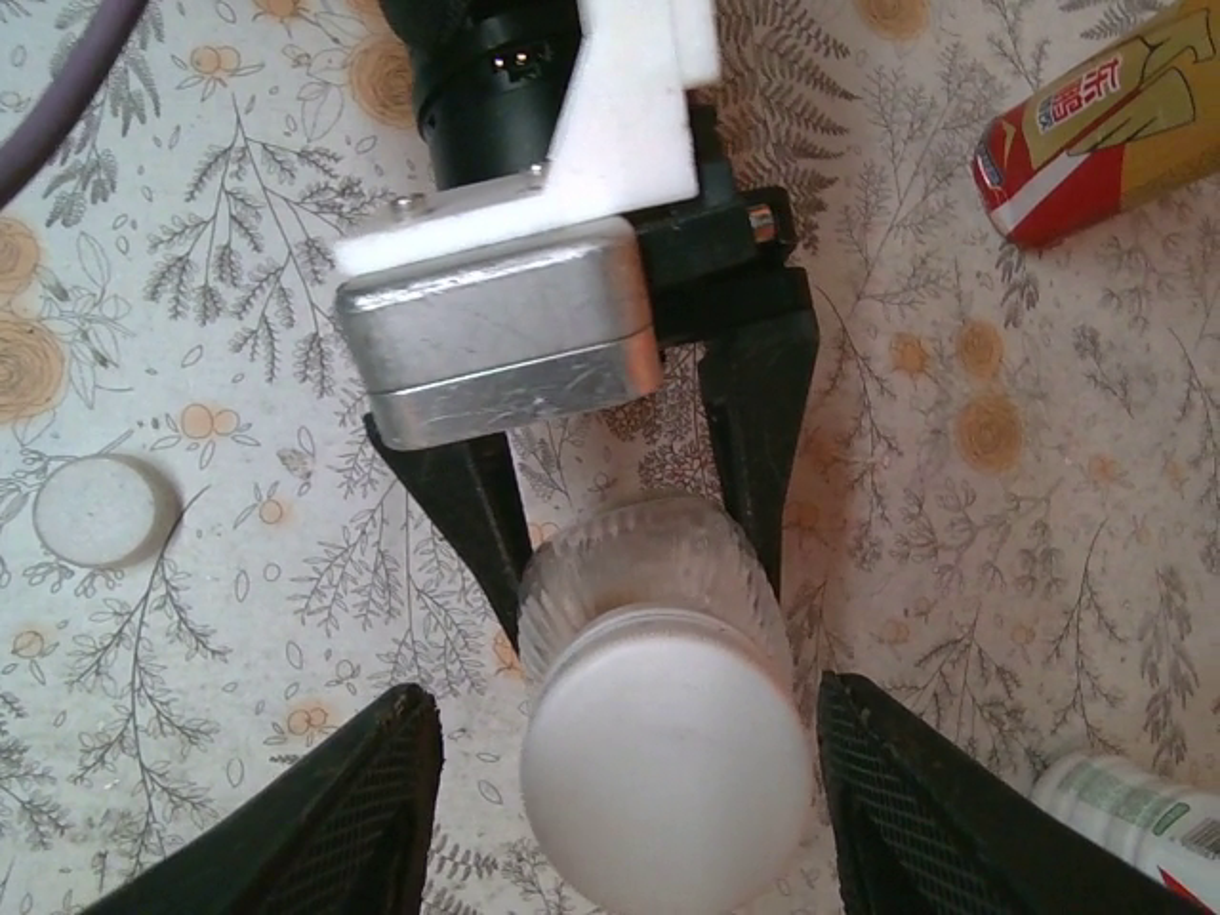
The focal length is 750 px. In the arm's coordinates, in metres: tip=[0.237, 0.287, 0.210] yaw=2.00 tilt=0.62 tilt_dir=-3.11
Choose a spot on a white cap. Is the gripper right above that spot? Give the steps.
White cap: at (662, 772)
Spot straight below the gripper: (621, 707)
Offset right in the image ≈ 0.005 m
Offset up in the image ≈ -0.009 m
Image right, in the arm's axes = (cos(yaw), sin(yaw)) = (cos(2.00), sin(2.00)) = (-0.416, 0.909)
Image up, in the arm's axes = (-sin(yaw), cos(yaw)) = (-0.909, -0.416)
Move = offset right · image right + offset up · image up = 0.005 · (-0.416, 0.909) + (-0.009) · (-0.909, -0.416) = (0.006, 0.008) m
Target = tip + move = (0.237, 0.287) + (0.006, 0.008) = (0.243, 0.295) m
Length of the move = √(0.006² + 0.008²) = 0.010 m
Lined up (within 0.02 m)? 0.010 < 0.02, so yes
